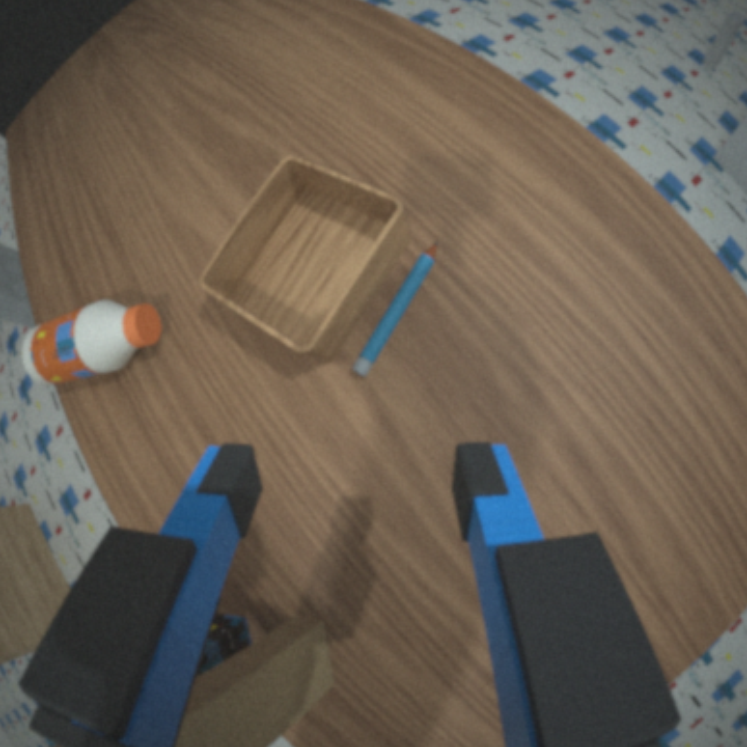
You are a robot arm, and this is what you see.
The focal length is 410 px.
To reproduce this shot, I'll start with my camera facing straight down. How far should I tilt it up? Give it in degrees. Approximately 13°
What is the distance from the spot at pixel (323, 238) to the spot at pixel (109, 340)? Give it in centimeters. Approximately 17.1 centimetres
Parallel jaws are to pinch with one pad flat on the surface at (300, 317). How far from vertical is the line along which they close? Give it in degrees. Approximately 0°
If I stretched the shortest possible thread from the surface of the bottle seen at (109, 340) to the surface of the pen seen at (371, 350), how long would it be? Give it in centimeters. Approximately 14.7 centimetres
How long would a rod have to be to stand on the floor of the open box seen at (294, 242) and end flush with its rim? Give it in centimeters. Approximately 4.0 centimetres
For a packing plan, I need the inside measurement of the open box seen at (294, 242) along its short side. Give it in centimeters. Approximately 8.7 centimetres
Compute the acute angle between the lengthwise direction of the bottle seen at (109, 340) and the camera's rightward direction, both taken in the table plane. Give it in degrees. Approximately 7°
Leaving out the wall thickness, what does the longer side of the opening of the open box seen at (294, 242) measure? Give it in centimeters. Approximately 9.9 centimetres
